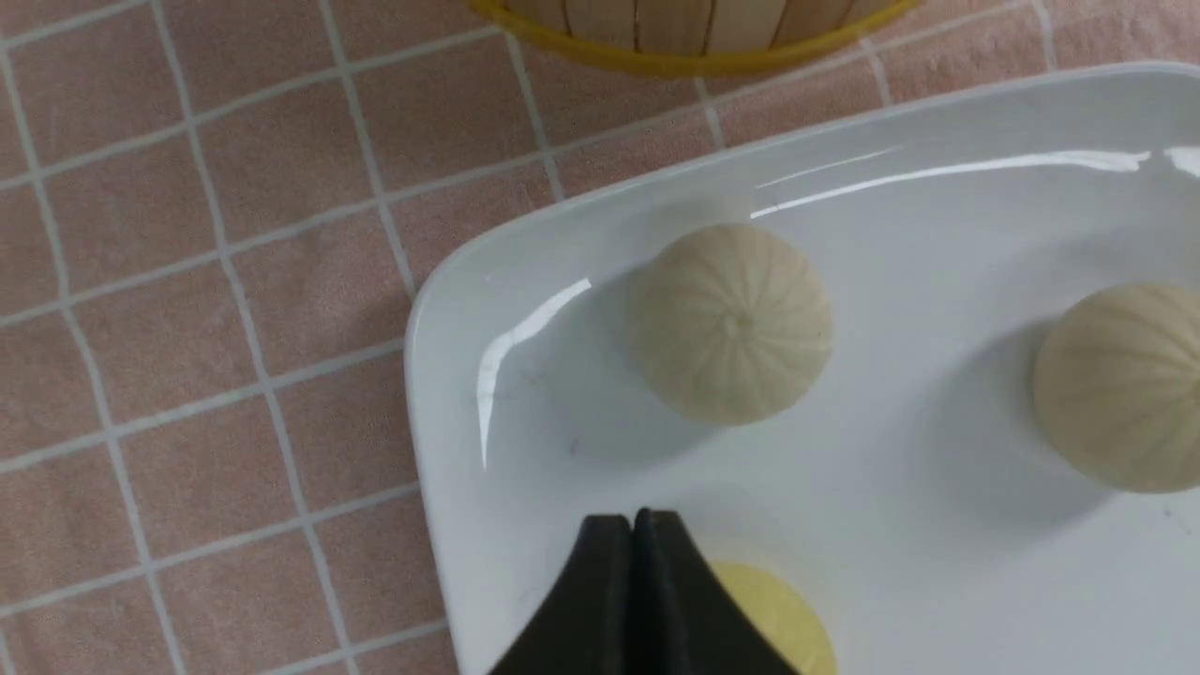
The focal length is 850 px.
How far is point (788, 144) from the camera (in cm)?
22.3
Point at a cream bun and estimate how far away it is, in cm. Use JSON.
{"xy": [732, 322], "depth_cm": 19.2}
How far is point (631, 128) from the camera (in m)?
0.242
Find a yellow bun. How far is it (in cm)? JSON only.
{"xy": [779, 620], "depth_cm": 20.1}
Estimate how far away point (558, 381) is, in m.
0.233
